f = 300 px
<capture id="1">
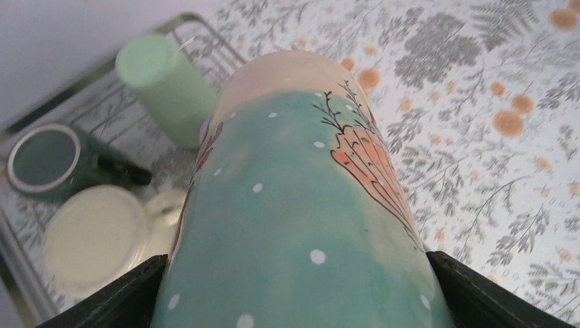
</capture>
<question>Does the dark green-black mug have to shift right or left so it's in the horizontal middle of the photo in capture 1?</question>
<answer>right</answer>
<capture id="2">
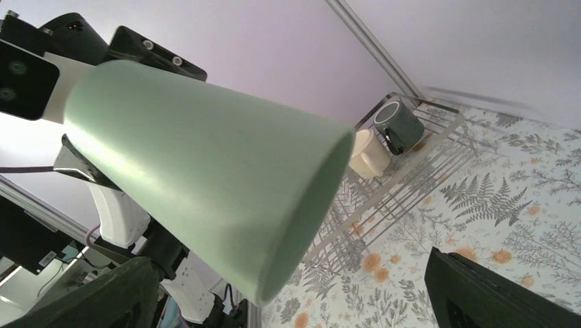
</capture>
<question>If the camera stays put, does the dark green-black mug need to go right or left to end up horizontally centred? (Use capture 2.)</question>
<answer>left</answer>
